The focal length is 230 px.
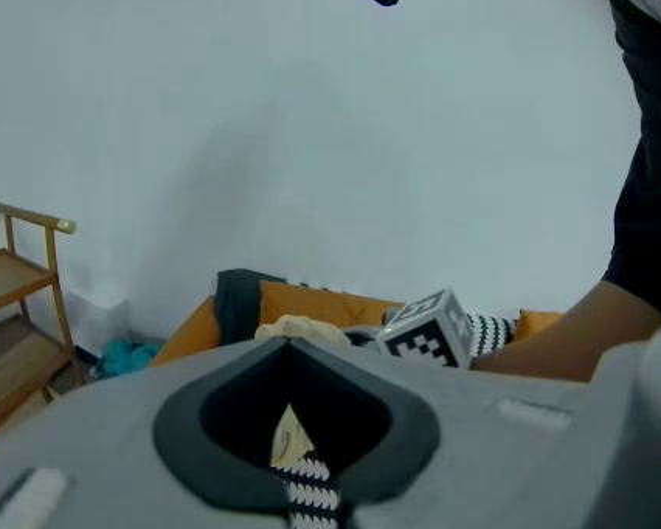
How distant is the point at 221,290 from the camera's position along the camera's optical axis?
2.131 feet

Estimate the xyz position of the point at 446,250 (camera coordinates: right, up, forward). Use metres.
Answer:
(0.385, 0.037, 0.770)

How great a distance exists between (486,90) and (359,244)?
26.15 inches

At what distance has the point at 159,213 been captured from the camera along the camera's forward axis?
61.8 centimetres

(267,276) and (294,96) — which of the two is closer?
(294,96)

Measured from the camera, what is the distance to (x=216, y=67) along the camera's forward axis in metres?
0.472

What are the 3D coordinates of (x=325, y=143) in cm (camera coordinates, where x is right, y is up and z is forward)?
(-0.6, 33.7, 60.2)

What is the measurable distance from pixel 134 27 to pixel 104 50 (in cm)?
14.0

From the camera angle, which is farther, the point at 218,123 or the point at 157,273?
the point at 157,273

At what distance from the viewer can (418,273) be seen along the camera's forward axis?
30.85 inches

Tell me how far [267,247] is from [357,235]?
277mm

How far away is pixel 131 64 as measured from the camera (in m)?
0.403

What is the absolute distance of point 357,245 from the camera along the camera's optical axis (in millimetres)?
727

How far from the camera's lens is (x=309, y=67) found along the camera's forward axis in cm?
51.3

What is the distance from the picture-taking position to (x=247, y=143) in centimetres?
57.4

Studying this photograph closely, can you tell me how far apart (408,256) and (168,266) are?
2.638ft

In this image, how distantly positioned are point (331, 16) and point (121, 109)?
74.3 cm

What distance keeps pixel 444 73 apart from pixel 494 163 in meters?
0.331

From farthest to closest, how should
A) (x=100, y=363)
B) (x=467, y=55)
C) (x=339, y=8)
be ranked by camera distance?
(x=100, y=363) > (x=467, y=55) > (x=339, y=8)

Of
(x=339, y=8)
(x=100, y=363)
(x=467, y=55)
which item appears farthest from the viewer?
(x=100, y=363)

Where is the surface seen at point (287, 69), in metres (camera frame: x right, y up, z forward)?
(-0.098, 0.544, 0.507)

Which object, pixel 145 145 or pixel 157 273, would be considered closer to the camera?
pixel 145 145

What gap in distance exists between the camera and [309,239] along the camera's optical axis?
0.703 m
